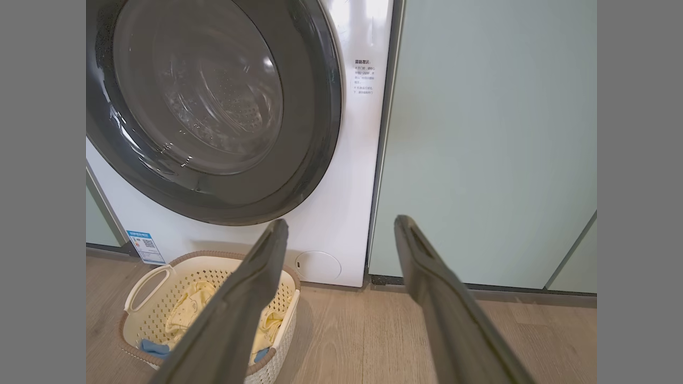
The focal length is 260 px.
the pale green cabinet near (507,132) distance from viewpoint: 0.413 metres
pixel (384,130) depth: 0.432 metres
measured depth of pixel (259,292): 0.076 metres
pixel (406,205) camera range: 0.508 metres
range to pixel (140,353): 0.401 metres
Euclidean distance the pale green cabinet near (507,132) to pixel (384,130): 0.197 metres
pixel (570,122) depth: 0.396 metres
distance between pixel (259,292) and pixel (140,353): 0.494 metres
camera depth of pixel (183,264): 0.565 metres
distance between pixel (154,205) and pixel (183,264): 0.149 metres
